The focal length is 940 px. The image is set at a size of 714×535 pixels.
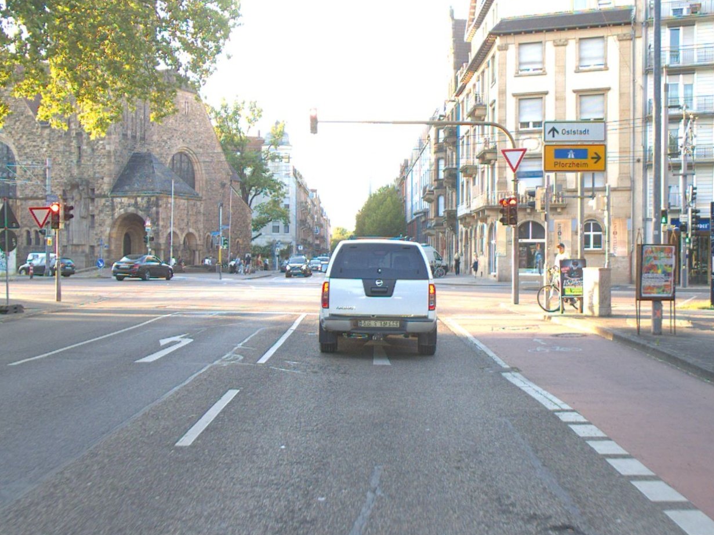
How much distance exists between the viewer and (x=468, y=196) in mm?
75430

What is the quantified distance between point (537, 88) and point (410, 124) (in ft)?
104

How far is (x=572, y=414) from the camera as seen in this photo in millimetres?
8992

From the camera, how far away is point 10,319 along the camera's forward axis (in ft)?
81.1

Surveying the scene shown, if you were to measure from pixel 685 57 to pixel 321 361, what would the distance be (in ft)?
159

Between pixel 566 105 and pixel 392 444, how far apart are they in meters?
53.7

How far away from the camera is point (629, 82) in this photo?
2242 inches

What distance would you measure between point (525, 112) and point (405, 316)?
157ft

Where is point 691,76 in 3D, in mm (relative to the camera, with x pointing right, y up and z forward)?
(20196, 10997, 55647)

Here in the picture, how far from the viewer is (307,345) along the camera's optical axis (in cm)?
1618

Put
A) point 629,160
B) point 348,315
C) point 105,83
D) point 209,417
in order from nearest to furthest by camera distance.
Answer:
1. point 209,417
2. point 348,315
3. point 105,83
4. point 629,160

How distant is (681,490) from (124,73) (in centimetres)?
2963

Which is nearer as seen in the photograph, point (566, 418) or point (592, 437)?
point (592, 437)

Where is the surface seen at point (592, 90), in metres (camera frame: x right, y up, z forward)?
(14.70, 10.57, 57.80)

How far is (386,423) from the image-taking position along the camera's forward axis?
850 centimetres

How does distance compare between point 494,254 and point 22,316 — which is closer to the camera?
point 22,316

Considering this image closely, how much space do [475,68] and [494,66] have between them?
6.27 m

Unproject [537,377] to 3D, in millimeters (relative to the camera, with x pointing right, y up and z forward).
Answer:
(2379, -1374, 12214)

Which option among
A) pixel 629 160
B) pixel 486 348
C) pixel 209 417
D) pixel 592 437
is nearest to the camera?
pixel 592 437

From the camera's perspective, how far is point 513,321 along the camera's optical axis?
21.5m

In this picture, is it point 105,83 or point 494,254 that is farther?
point 494,254

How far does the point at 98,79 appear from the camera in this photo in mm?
35005

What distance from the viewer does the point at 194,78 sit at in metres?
31.5
